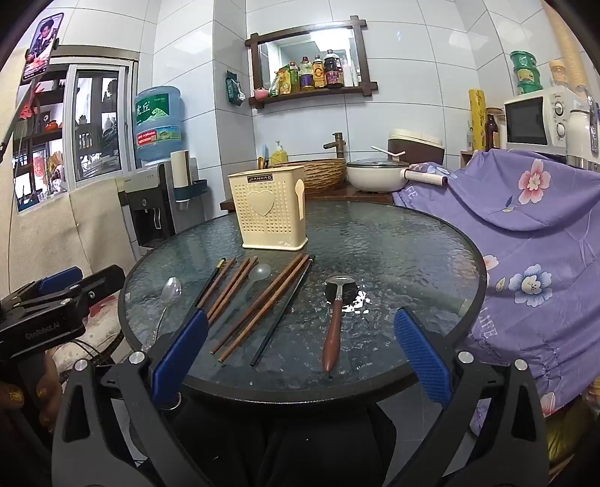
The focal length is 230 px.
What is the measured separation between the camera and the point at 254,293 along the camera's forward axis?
318 mm

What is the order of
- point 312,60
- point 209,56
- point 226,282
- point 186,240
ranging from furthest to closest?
point 312,60, point 209,56, point 186,240, point 226,282

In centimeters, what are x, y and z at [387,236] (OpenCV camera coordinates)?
(19.2, -1.2, 47.9)

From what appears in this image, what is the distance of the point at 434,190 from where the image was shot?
2.474ft

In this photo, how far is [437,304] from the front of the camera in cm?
24.8

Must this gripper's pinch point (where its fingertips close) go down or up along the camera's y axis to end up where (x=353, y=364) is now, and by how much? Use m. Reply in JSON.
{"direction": "down", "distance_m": 0.077}

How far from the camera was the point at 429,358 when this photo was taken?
0.07m

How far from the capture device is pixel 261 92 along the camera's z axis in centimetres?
115.9

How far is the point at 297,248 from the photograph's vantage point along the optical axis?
1.465ft

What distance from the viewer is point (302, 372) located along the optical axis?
7.34 inches

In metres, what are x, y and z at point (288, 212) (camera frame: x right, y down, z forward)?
(-0.021, -0.053, 0.422)

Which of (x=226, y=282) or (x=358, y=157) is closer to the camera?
(x=226, y=282)

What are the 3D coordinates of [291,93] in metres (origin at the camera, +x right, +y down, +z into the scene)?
(-0.049, -0.846, 1.124)

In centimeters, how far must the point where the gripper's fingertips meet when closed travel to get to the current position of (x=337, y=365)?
10.4

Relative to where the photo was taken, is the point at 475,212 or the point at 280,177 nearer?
the point at 280,177

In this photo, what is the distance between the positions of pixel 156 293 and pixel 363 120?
130.1 cm

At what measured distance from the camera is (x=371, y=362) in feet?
0.61

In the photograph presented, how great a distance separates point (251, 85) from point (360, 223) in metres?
1.26

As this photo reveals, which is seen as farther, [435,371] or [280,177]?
[280,177]

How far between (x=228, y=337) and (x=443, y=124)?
144.8cm

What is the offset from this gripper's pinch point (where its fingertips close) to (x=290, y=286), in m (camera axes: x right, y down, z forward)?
(-0.015, 0.027, 0.201)

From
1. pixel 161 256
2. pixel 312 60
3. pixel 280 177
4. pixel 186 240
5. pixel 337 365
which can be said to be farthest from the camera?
pixel 312 60

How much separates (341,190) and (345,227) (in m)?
0.52

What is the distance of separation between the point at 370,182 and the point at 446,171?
323 millimetres

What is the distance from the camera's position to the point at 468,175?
0.80 metres

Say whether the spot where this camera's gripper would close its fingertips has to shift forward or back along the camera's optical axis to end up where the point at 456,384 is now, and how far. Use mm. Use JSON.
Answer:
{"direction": "back", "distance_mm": 77}

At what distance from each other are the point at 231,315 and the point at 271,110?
136.7 cm
